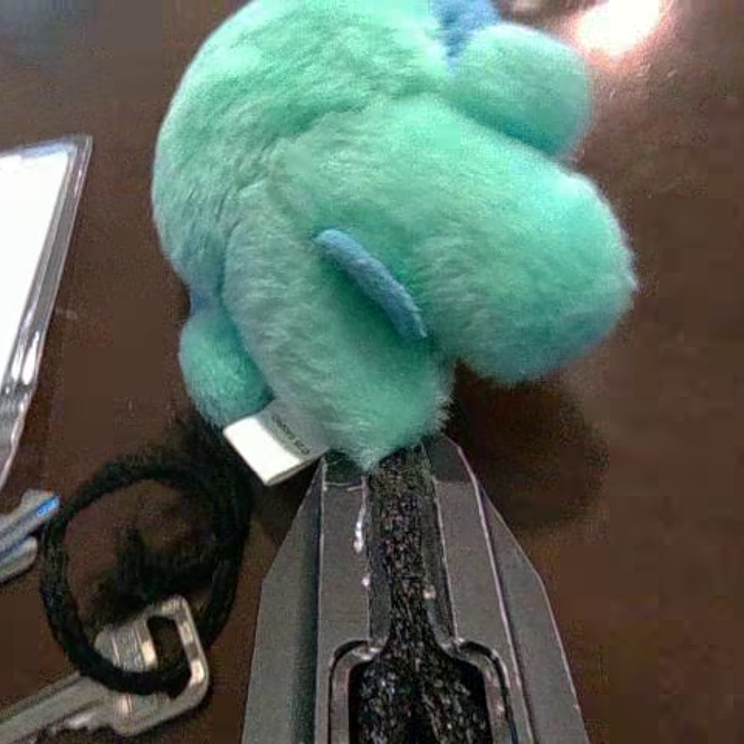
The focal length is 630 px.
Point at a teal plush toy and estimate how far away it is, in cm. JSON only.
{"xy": [375, 220], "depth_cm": 8.7}
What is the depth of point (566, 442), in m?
0.116
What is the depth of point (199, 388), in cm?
11.6
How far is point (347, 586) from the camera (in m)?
0.072
